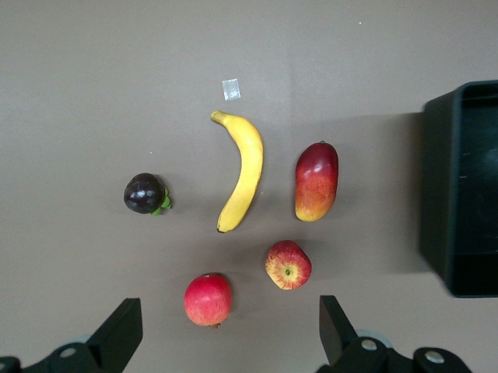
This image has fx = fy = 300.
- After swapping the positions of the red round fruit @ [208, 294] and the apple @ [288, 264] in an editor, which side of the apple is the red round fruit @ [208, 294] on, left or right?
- Right.
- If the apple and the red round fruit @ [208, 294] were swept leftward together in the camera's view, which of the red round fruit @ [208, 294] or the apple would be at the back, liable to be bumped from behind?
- The apple.
